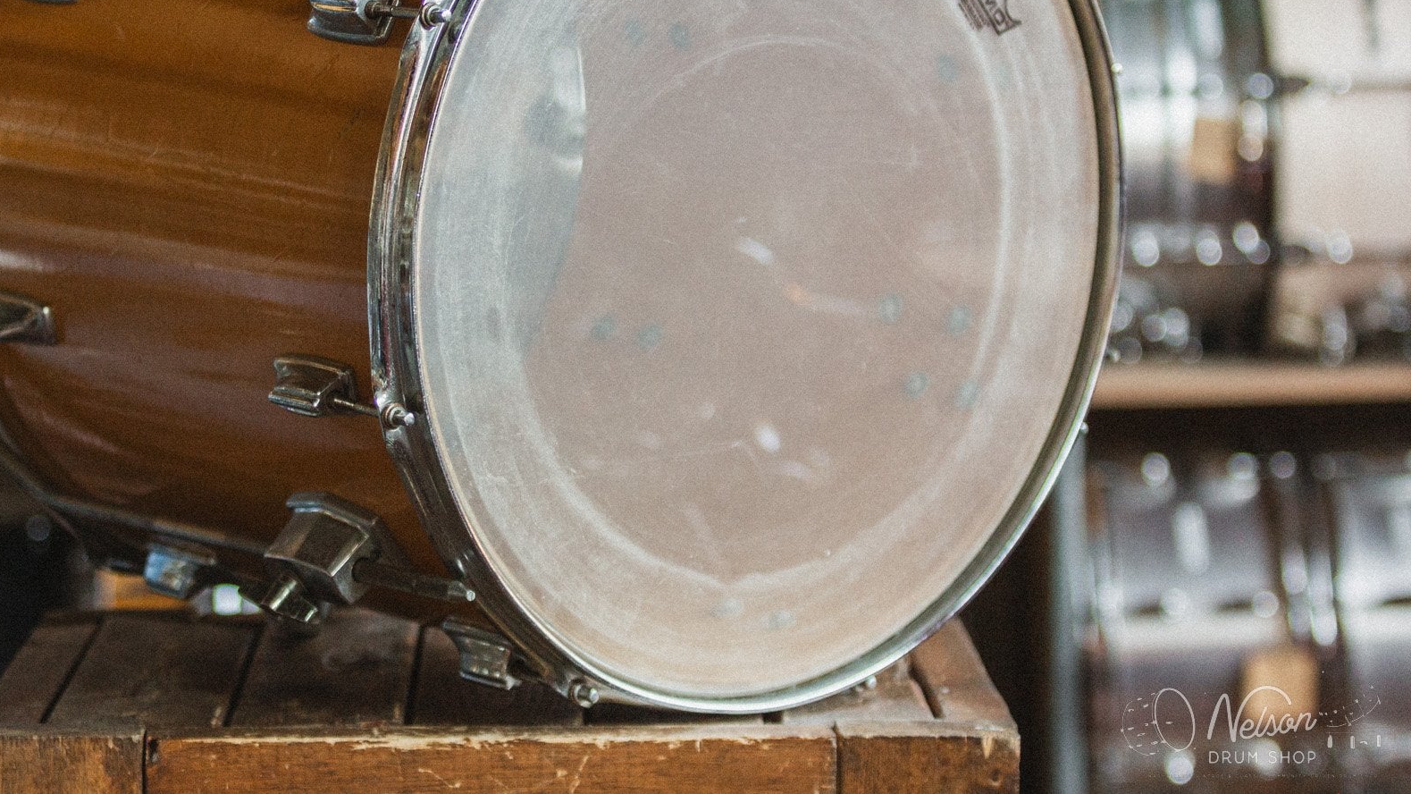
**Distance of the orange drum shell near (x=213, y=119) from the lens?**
126 cm

